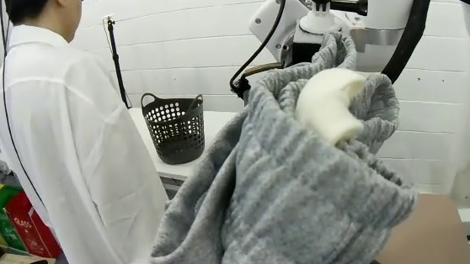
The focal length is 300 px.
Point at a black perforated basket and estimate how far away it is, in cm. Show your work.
Position in the image: (179, 119)
Edges: (149, 129), (203, 127)
Size in pixels = sqrt((203 - 149)^2 + (129 - 127)^2) = 54 px
Real size: about 20.4 cm
Depth = focal length * real size / size in pixels = 300 * 20.4 / 54 = 113.3 cm
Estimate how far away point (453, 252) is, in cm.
56.6
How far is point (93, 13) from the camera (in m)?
1.945
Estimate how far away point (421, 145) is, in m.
1.632
